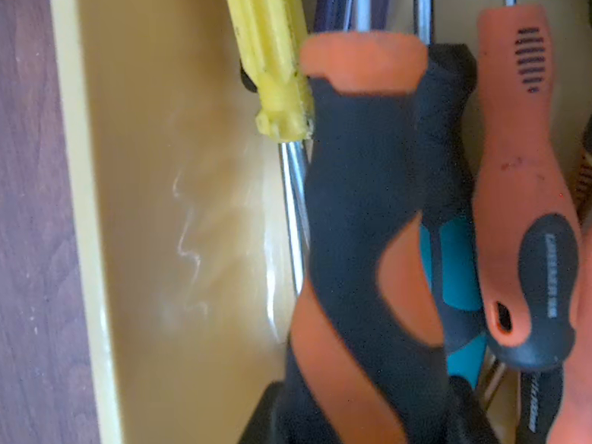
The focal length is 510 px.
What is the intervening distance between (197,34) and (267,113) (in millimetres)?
28

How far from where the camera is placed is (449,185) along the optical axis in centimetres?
12.9

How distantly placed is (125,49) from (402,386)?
85 mm

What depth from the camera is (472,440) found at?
7.3 centimetres

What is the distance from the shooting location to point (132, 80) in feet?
0.382

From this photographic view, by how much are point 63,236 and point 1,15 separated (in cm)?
7.5

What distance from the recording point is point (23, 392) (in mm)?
231

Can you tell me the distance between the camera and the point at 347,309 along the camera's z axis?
0.249ft

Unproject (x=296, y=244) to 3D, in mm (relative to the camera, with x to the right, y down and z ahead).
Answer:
(1, 6, 171)

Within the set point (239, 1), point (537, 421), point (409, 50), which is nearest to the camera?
point (409, 50)

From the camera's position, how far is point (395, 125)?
75 mm

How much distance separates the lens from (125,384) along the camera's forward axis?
12.8cm

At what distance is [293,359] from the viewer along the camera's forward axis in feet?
0.265

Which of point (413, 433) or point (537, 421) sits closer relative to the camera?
point (413, 433)

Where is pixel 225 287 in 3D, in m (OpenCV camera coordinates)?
(-0.020, 0.016, 0.163)

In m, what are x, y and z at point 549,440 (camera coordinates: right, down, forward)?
(0.069, 0.054, 0.143)

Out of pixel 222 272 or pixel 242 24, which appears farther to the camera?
pixel 222 272

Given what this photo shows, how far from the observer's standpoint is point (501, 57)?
4.28 inches

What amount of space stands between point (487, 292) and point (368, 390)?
62 millimetres

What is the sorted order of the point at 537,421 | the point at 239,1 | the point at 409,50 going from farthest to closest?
the point at 537,421 > the point at 239,1 > the point at 409,50

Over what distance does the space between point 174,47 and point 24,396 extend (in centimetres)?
16.2

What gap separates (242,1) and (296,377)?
0.078 m

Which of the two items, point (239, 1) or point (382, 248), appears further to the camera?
point (239, 1)
